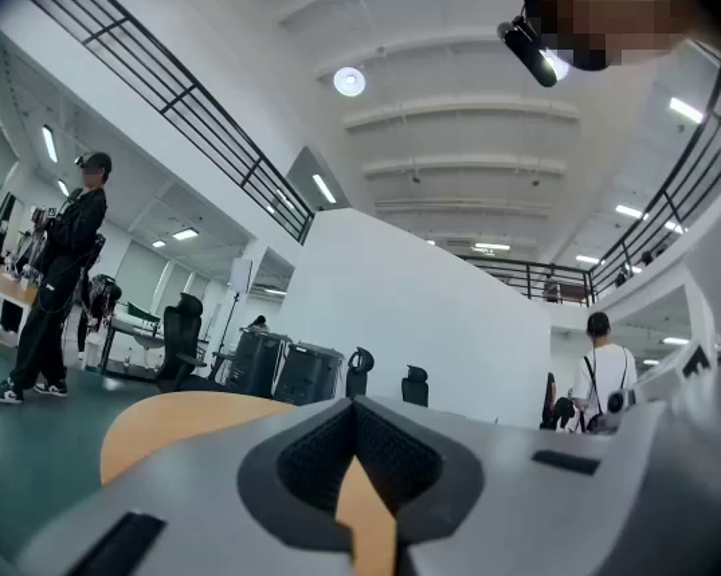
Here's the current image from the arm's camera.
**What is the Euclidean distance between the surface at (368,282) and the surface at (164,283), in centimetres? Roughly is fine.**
646 centimetres

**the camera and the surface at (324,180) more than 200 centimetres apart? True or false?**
True

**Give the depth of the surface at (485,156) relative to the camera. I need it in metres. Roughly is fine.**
4.62 metres

